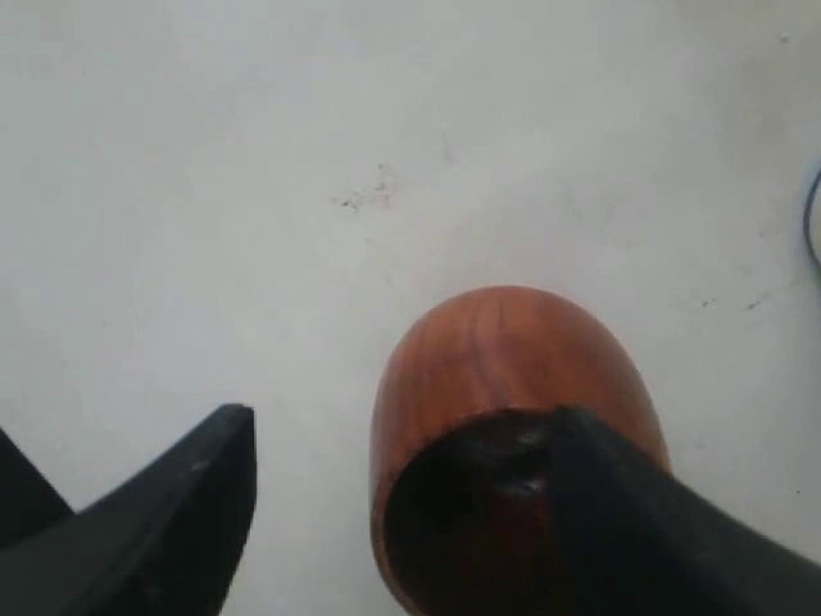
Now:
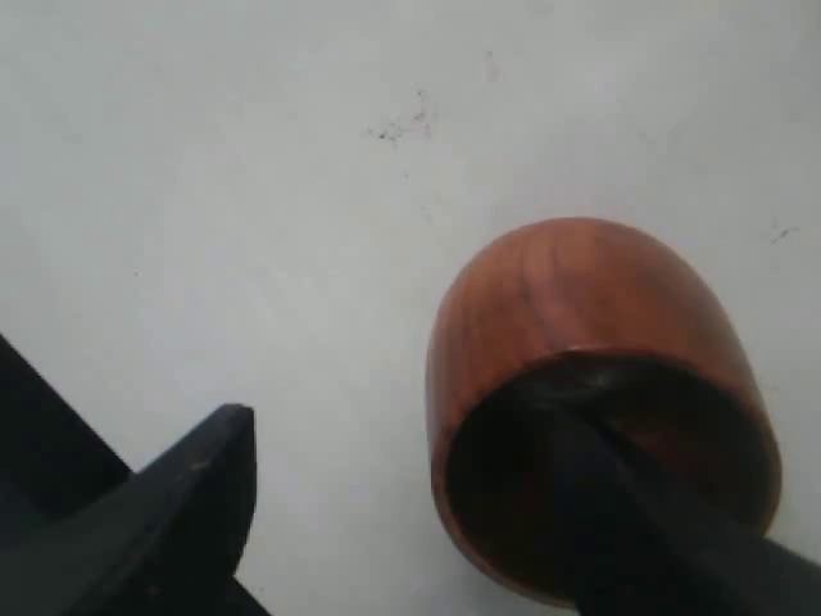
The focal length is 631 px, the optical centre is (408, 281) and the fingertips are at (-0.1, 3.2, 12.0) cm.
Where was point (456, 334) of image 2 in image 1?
[407, 382]
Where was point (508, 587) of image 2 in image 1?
out of view
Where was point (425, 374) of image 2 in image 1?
[372, 419]
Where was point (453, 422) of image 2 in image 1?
[398, 465]
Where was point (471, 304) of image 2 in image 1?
[423, 357]
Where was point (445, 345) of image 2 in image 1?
[396, 392]
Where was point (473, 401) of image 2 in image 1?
[419, 446]
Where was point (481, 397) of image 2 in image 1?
[427, 443]
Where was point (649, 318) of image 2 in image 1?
[580, 382]
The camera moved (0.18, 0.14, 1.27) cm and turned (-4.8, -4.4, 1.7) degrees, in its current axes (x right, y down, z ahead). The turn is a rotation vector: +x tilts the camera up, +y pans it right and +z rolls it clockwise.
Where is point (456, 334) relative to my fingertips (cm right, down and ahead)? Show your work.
Match in image 1: (407, 382)
Lens distortion: small
Corrected for the turn = (407, 382) rotated by (4.8, 4.4, -1.7) degrees = (458, 328)
Shift in y = 328 − 334 = -6 px, too small to triangulate
Estimated depth ≈ 13.6 cm
Right of the camera = (x − centre x) × depth ÷ focal length = (456 − 408) × 13.6 ÷ 631 = 1.0 cm
Down from the camera = (y − centre y) × depth ÷ focal length = (334 − 281) × 13.6 ÷ 631 = 1.1 cm
From the fingertips = (right, down, depth) − fingertips = (1.0, 1.1, 13.6) − (-0.1, 3.2, 12.0) = (1.1, -2.1, 1.6) cm
If I closed now, would that point be between the fingertips? no
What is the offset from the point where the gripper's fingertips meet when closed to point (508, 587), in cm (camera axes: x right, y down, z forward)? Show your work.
Match in image 1: out of view, so can't triangulate
Estimated depth ≈ 13.9 cm
Right of the camera = (x − centre x) × depth ÷ focal length = (508 − 408) × 13.9 ÷ 631 = 2.2 cm
Down from the camera = (y − centre y) × depth ÷ focal length = (587 − 281) × 13.9 ÷ 631 = 6.7 cm
From the fingertips = (right, down, depth) − fingertips = (2.2, 6.7, 13.9) − (-0.1, 3.2, 12.0) = (2.3, 3.5, 1.9) cm
If I closed now, would that point be between the fingertips? no
